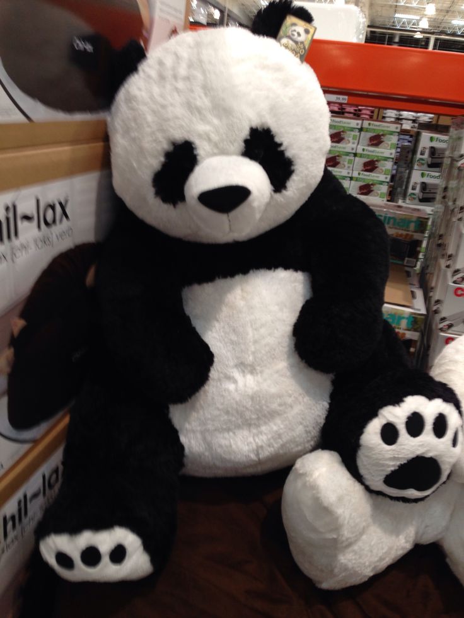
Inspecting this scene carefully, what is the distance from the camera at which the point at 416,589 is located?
0.62 m

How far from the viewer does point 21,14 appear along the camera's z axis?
49 centimetres

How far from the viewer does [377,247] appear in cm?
66

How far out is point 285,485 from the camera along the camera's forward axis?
60 centimetres

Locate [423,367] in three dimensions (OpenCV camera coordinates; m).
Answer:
(0.43, 0.13, 1.18)

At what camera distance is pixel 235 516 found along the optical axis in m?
0.68

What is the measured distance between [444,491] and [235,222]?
1.38ft

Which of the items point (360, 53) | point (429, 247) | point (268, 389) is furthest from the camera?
point (429, 247)

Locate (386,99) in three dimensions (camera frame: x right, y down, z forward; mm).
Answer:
(329, -447, 1116)

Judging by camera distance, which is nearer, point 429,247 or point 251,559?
point 251,559

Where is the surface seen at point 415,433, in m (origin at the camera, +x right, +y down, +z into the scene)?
(0.20, 0.13, 0.56)

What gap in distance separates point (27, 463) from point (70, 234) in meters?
0.28

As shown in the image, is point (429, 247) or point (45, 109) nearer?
point (45, 109)

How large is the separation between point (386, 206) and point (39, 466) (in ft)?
3.15

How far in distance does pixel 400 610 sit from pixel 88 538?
14.5 inches

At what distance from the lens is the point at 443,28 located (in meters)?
10.8

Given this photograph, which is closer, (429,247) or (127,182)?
(127,182)

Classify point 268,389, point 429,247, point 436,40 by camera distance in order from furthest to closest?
point 436,40
point 429,247
point 268,389

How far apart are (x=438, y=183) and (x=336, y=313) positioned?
3.08ft

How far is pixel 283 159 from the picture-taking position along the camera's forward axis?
1.94ft

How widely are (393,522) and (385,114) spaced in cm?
173

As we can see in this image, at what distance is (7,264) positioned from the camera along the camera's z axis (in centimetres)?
53

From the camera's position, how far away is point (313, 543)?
576mm
